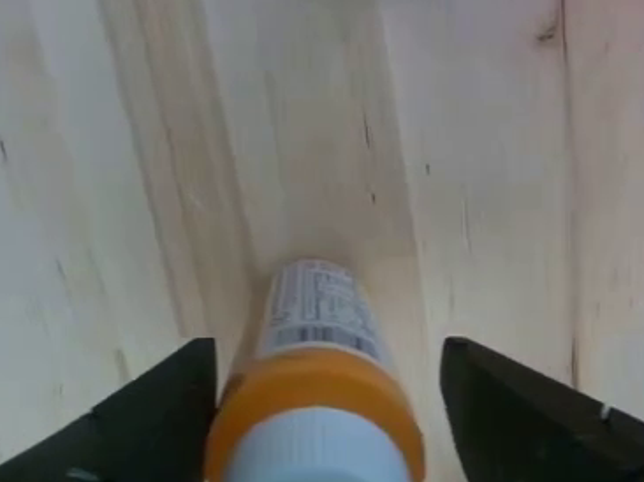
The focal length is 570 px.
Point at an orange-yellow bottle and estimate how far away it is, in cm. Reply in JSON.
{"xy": [315, 442], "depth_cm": 7.0}
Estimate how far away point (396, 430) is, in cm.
7.9
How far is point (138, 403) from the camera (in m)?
0.076
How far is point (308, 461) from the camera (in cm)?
6.7
